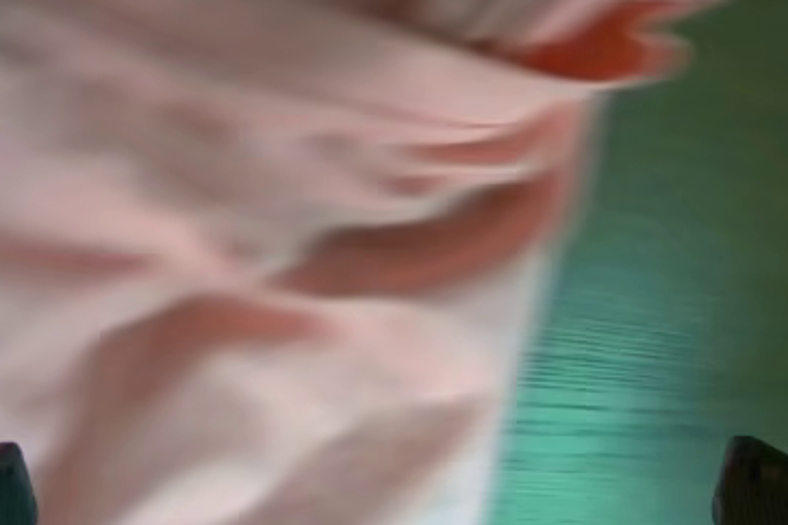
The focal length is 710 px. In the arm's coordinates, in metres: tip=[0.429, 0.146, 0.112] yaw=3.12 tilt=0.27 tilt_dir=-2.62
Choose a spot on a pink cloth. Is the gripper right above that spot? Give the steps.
Pink cloth: at (207, 300)
Where the gripper would land: (320, 325)
Gap right in the image ≈ -0.021 m
Gap up in the image ≈ 0.010 m
Image right, in the arm's axes = (cos(yaw), sin(yaw)) = (cos(3.12), sin(3.12)) = (-1.000, 0.022)
Image up, in the arm's axes = (-sin(yaw), cos(yaw)) = (-0.022, -1.000)
Move = gap right × image right + gap up × image up = -0.021 × (-1.000, 0.022) + 0.010 × (-0.022, -1.000) = (0.021, -0.010) m
Target = tip + move = (0.429, 0.146) + (0.021, -0.010) = (0.450, 0.136) m
Length of the move = √(0.021² + (-0.010)²) = 0.023 m
Lined up (within 0.02 m)? 0.023 ≥ 0.02, so no
